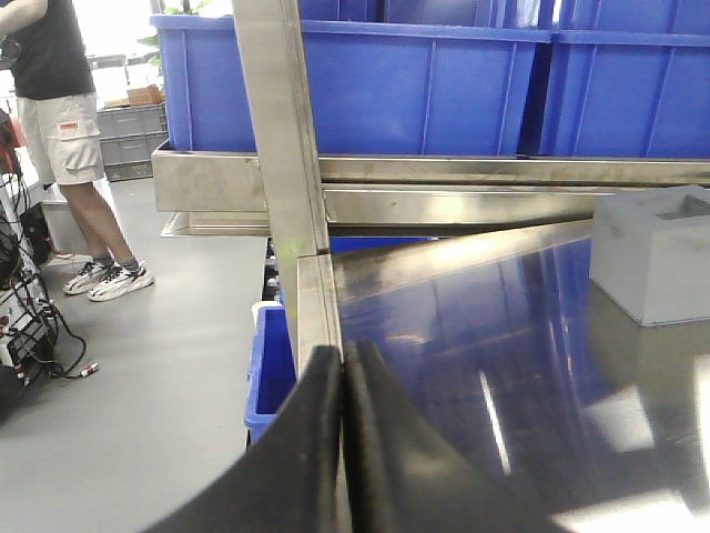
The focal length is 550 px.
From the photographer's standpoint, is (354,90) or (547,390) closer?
(547,390)

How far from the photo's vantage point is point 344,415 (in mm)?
103

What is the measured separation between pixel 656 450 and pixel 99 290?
7.735ft

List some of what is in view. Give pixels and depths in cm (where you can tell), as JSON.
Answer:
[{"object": "table", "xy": [444, 300]}, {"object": "person", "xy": [67, 133], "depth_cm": 215.1}]

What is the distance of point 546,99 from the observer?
0.73 meters

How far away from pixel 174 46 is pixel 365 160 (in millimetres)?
258

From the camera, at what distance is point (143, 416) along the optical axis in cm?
161.0

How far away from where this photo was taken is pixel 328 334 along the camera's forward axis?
459 millimetres

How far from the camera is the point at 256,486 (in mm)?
67

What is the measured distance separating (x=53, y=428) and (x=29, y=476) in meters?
0.18

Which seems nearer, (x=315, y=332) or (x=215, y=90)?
(x=315, y=332)

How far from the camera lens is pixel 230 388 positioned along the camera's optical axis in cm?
169.1

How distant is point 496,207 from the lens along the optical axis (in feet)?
2.15

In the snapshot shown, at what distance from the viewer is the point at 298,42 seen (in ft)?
1.84

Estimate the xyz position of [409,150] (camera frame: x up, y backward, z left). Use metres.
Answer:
(0.120, -0.714, -0.085)

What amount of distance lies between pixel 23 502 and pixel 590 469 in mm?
1490

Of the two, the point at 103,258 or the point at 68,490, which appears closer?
the point at 68,490

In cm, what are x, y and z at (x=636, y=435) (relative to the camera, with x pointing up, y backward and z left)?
(-11.0, -31.7, -16.6)
